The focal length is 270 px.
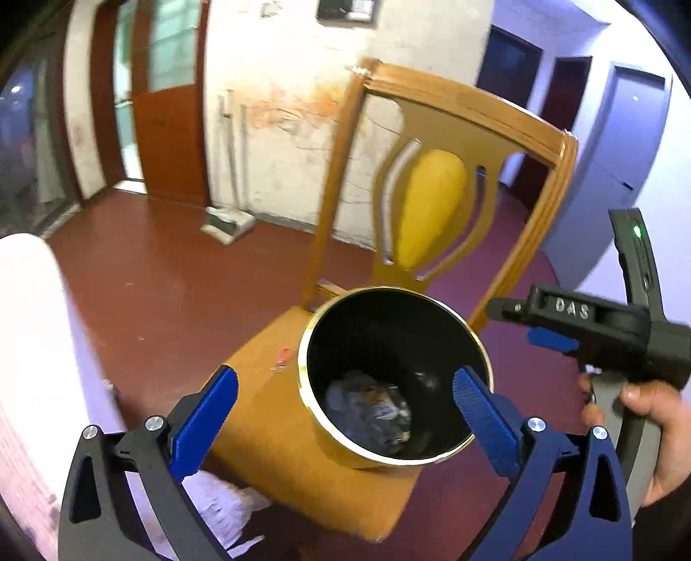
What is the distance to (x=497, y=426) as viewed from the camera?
70 mm

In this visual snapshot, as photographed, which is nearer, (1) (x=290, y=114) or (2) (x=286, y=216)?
(1) (x=290, y=114)

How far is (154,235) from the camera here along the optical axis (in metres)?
1.355

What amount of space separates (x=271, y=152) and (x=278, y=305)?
2.627 feet

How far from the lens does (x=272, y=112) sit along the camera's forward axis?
1054 millimetres

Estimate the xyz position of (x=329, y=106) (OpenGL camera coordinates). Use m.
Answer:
(-0.066, 0.835, -0.987)

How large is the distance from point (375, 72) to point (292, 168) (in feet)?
3.363

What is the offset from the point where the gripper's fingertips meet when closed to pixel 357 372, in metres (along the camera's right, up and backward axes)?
(0.024, -0.109, -0.331)

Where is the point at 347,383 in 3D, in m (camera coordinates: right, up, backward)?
(0.005, -0.158, -0.442)

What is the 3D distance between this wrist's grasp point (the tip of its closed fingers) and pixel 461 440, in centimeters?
21.5

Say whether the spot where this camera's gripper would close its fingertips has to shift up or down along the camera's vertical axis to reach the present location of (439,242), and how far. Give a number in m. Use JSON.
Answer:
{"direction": "up", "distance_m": 0.122}

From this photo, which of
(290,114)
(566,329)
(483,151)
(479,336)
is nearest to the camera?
(566,329)

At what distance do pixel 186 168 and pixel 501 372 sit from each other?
2160mm

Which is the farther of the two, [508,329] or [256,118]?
[508,329]

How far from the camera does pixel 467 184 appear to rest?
0.367 metres

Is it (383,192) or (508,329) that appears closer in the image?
(383,192)

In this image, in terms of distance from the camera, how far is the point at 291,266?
52.50 inches

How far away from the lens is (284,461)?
39.3 cm

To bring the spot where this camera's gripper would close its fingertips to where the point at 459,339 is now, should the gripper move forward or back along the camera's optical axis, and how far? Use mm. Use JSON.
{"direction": "forward", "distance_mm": 213}

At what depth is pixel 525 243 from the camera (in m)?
0.350

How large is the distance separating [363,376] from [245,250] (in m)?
1.128

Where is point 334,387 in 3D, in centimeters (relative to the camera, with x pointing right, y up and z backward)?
(-1.7, -16.2, -43.3)

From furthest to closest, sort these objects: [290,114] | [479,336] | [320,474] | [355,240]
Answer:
1. [355,240]
2. [479,336]
3. [290,114]
4. [320,474]

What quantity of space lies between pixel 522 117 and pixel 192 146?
1690 mm

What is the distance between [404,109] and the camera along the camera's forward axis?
1.137ft

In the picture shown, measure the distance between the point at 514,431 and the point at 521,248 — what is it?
393 millimetres

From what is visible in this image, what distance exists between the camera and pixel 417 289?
0.511 m
